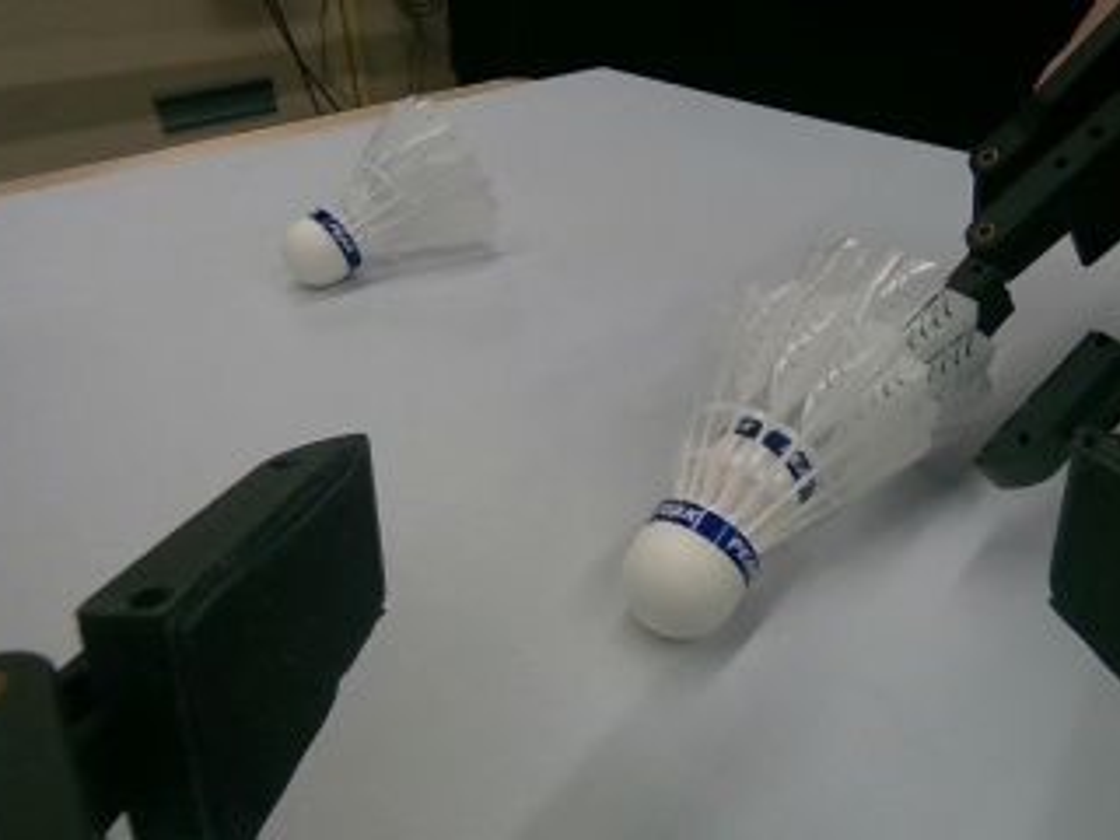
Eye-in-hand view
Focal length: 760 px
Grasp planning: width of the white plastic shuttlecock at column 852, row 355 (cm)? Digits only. 4.6
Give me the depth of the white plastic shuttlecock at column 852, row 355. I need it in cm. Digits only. 17.0
